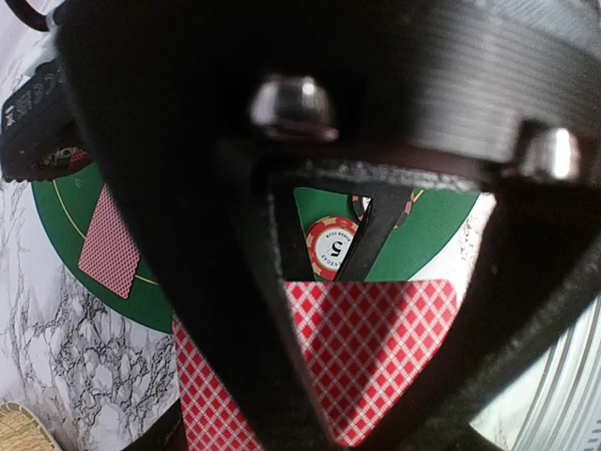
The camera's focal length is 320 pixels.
Operator: distance camera point (x=353, y=365)
A. 4 cm
B. 6 cm
Robot: B.
Operator: From where this photo was taken, how far away is point (x=59, y=170)?
A. 2 cm
B. 5 cm
C. 9 cm
Robot: C.
Operator: How far is point (x=353, y=365) to point (x=141, y=380)?
A. 63 cm
B. 24 cm
C. 39 cm
Robot: B.
Operator: Hey, which is nearer the camera, point (x=141, y=380) or point (x=43, y=147)?
A. point (x=141, y=380)
B. point (x=43, y=147)
Robot: B.
Operator: How far off is point (x=123, y=254) from whoever took this picture?
A. 13 cm
B. 23 cm
Robot: B.
Operator: Give me the range from the camera to point (x=100, y=186).
A. 48 cm
B. 23 cm
Robot: B.
